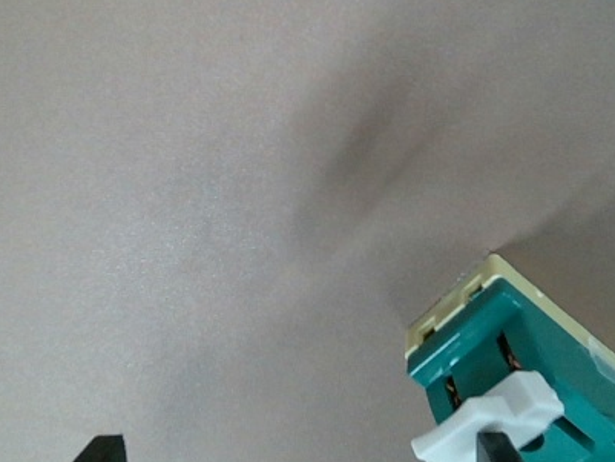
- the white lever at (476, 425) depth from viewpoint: 5.8 in
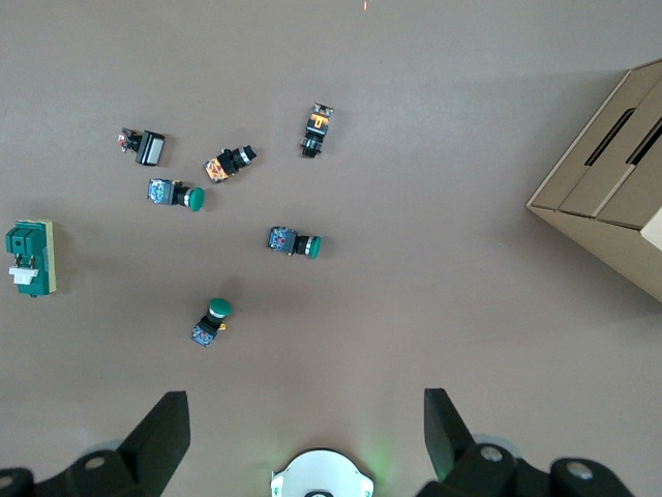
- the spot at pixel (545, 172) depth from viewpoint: 24.3 in
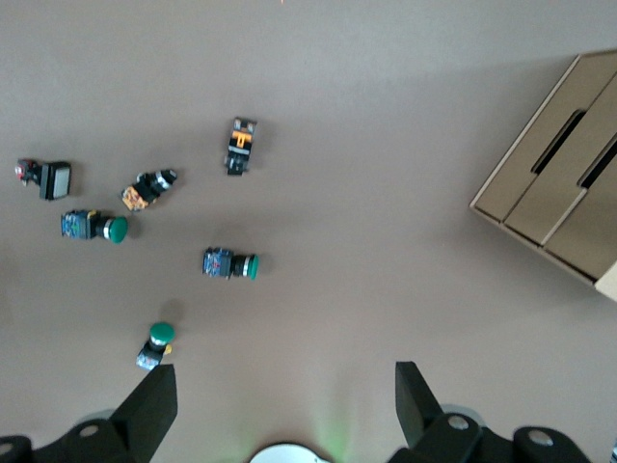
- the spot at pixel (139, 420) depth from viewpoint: 4.6 in
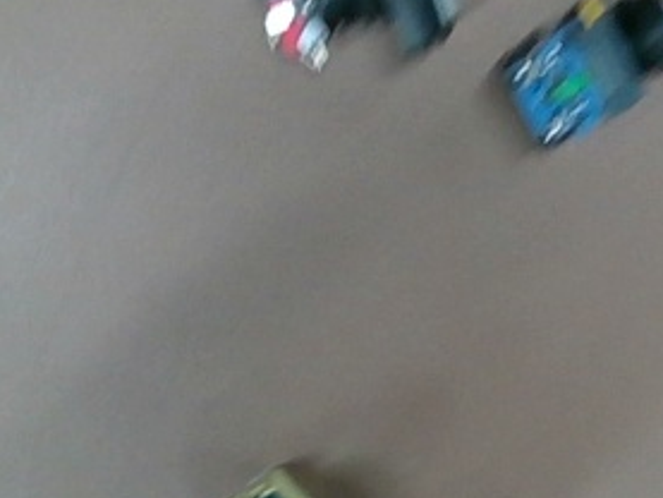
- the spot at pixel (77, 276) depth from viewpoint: 14.9 in
